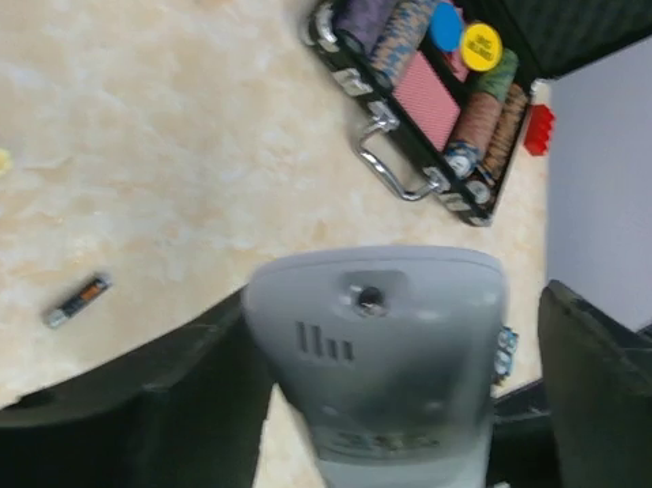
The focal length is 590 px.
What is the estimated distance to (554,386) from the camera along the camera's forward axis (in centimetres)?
12.4

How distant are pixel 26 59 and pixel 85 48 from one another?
35mm

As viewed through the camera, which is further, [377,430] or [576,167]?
[576,167]

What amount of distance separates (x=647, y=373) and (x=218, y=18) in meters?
0.423

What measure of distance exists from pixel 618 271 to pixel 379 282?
0.772 m

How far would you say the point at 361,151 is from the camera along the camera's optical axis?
537 mm

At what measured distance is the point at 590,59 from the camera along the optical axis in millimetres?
668

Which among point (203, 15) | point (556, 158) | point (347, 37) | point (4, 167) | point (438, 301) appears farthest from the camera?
point (556, 158)

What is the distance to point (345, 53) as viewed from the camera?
1.566 ft

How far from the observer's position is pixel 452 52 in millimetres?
601

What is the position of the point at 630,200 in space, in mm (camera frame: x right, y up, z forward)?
(417, 59, 755)

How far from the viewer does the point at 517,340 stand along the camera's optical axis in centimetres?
72.0

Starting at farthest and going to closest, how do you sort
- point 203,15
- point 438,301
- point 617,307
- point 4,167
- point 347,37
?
point 617,307 > point 347,37 > point 203,15 > point 4,167 > point 438,301

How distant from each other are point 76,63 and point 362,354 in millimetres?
339

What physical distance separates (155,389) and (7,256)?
0.316 meters

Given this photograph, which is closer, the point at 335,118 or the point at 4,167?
the point at 4,167

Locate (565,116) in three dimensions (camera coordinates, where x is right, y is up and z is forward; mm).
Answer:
(356, 190, 827)

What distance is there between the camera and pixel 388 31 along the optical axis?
19.93 inches

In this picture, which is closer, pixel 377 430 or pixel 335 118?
pixel 377 430

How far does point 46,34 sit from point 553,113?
697 mm

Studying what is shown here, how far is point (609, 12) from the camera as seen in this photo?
61.8 cm

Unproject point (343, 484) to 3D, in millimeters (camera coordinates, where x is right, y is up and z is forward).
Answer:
(5, -55, 138)

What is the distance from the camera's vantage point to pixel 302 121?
0.498m
